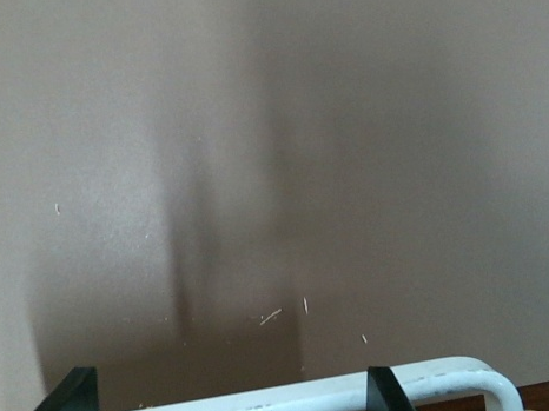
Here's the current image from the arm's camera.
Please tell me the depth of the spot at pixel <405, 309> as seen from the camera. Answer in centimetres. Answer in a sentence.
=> From the lens, the spot at pixel <405, 309> is about 30.7 centimetres away.
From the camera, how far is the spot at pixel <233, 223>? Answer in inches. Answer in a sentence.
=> In camera coordinates, the spot at pixel <233, 223> has a depth of 11.3 inches.
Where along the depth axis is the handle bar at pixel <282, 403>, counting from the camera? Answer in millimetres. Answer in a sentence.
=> In camera coordinates, the handle bar at pixel <282, 403> has a depth of 152 millimetres.
